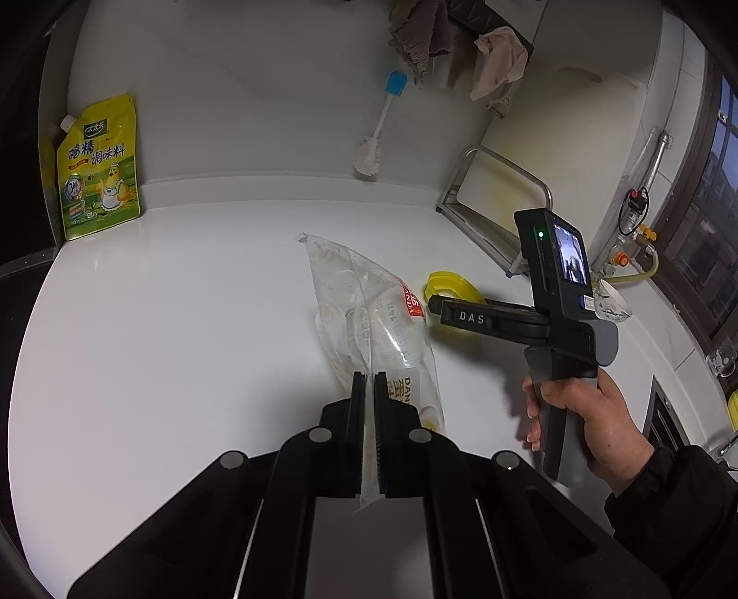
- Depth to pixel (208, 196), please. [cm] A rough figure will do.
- Around 33 cm.
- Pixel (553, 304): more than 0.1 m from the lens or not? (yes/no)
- yes
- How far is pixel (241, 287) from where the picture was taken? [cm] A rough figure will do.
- It's about 25 cm away.
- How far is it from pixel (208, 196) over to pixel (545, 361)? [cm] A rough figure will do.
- Around 44 cm.
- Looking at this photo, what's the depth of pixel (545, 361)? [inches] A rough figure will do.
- Its depth is about 7 in.
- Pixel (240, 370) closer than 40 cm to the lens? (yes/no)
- yes
